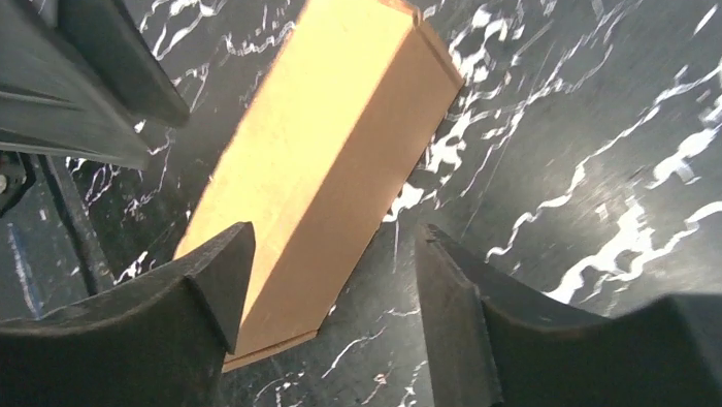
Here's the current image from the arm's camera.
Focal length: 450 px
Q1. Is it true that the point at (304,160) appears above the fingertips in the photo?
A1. Yes.

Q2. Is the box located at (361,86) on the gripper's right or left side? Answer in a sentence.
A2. In the photo, the box located at (361,86) is found to the right of the gripper.

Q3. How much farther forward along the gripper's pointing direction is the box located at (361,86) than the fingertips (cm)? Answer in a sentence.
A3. Looking down the gripper's axis, the fingertips are behind the box located at (361,86) by 6.6 centimeters.

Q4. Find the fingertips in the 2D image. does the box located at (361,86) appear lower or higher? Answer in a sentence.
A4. The box located at (361,86) is higher in the 2D image.

